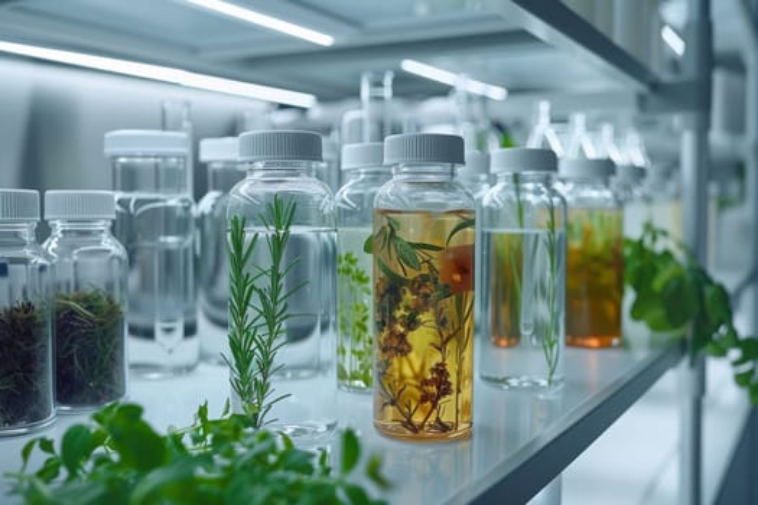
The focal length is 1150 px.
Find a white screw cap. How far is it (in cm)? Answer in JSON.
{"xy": [280, 146], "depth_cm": 54.8}
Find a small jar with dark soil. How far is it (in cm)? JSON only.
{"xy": [88, 297], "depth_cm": 63.9}
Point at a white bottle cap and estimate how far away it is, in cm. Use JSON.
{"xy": [146, 143], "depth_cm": 71.2}
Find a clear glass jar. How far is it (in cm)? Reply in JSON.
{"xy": [303, 269], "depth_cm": 60.6}
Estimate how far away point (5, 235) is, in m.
0.602
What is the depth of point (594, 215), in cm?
86.2
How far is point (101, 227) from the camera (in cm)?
65.8
